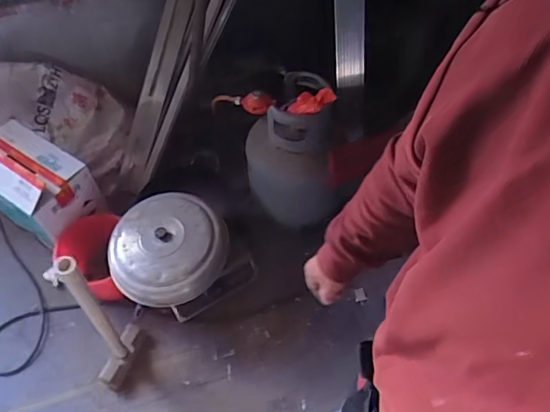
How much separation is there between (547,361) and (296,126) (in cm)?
115.8

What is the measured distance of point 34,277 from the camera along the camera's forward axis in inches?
60.96

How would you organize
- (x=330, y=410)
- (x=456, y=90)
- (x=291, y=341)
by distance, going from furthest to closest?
(x=291, y=341)
(x=330, y=410)
(x=456, y=90)

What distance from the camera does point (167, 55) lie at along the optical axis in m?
1.607

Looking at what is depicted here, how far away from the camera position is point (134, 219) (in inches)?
53.73

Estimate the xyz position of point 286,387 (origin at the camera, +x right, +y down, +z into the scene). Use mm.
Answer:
(31, 506, 1339)

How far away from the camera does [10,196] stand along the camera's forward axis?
4.471ft

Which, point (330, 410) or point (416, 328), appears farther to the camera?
point (330, 410)

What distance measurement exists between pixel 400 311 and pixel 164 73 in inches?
57.57

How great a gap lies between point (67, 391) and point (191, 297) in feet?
1.529

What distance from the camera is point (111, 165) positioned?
5.609 feet

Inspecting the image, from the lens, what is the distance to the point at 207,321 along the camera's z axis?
147.3 cm

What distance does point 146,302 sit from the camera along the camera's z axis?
50.65 inches

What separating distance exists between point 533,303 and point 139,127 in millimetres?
1612

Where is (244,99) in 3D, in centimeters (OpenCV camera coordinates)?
(-9.1, -31.4, 141.7)

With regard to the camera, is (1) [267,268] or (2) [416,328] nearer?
(2) [416,328]

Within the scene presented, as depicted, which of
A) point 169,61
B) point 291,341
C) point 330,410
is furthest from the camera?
point 169,61

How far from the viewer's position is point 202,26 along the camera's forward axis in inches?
62.50

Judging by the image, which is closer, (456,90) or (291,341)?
(456,90)

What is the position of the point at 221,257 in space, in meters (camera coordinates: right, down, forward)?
(-0.142, 0.137, 1.285)

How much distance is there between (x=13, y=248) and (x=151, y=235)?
0.583 meters

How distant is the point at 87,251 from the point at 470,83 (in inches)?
56.77

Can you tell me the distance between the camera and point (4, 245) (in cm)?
158.3
